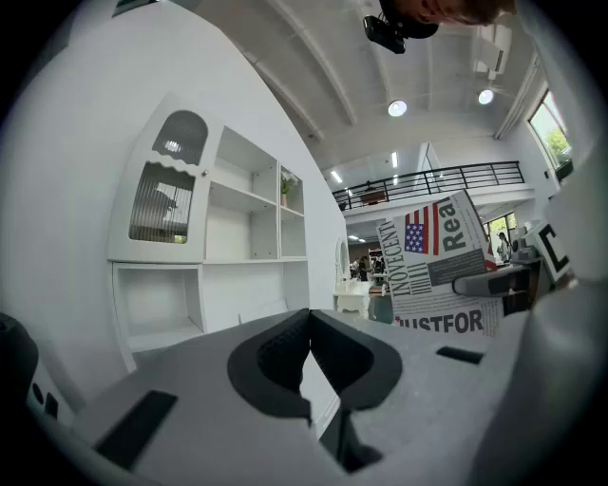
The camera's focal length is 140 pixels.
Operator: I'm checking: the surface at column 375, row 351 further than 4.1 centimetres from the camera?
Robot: Yes
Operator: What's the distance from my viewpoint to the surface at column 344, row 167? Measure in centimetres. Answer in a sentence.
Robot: Relative to the camera, the surface at column 344, row 167 sits at a depth of 494.3 centimetres.
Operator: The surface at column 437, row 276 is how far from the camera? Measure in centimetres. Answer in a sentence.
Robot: Measured from the camera, the surface at column 437, row 276 is 16.7 centimetres away.
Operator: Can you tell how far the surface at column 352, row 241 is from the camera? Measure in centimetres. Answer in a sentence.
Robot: The surface at column 352, row 241 lies at roughly 573.4 centimetres from the camera.
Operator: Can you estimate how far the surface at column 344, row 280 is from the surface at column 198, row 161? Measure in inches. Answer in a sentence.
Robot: The direct distance between the surface at column 198, row 161 and the surface at column 344, row 280 works out to 82.9 inches.
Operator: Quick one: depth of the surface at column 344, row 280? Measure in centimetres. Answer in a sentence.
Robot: In this image, the depth of the surface at column 344, row 280 is roughly 205.8 centimetres.
